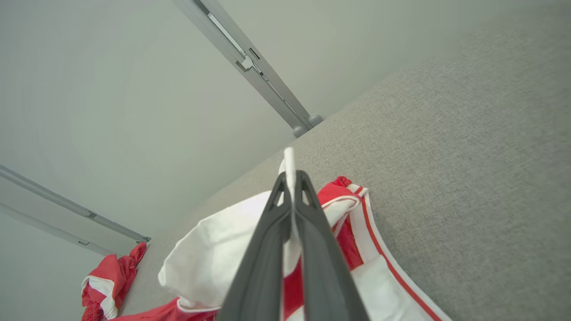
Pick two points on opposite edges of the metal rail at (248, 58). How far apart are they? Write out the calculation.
True size ≈ 7.6 cm
Edge pixels: (237, 70), (258, 50)
Size in the image = √((258 - 237)² + (70 - 50)²) = 29 px
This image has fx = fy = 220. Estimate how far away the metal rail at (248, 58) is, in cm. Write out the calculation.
Depth = focal length · true size / size in the image = 220 · 7.6 / 29 = 57.7 cm
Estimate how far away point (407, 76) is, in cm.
30.0
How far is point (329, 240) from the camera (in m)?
0.07
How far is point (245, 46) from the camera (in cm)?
55.2
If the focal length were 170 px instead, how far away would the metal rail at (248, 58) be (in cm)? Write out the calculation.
Depth = focal length · true size / size in the image = 170 · 7.6 / 29 = 44.6 cm
